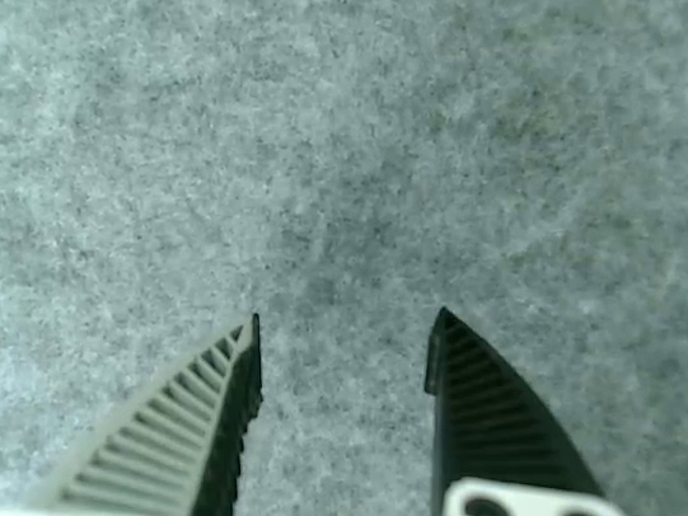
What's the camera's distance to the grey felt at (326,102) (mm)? 121 mm
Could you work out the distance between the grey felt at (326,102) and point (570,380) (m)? 0.083 m
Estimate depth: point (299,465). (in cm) 13.5 cm
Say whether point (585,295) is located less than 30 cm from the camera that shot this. yes
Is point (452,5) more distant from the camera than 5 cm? yes
